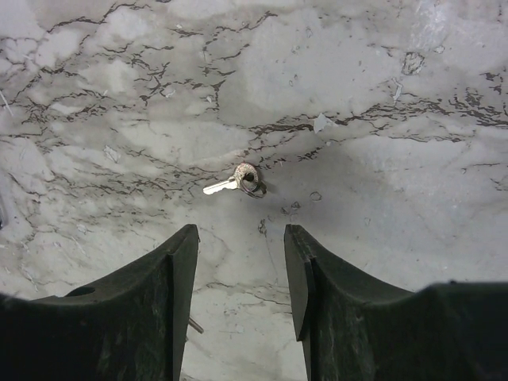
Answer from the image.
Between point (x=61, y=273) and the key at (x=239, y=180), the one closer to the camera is the key at (x=239, y=180).
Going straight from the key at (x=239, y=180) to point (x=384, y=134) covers 75 millimeters.
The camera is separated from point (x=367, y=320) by 46 millimeters.
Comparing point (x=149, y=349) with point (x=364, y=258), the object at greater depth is point (x=364, y=258).
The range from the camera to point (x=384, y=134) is 140 millimeters.
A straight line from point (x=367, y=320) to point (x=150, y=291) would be 54 millimeters long.
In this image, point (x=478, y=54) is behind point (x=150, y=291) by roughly 41 millimeters.
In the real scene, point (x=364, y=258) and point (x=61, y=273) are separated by 227 millimeters, point to point.
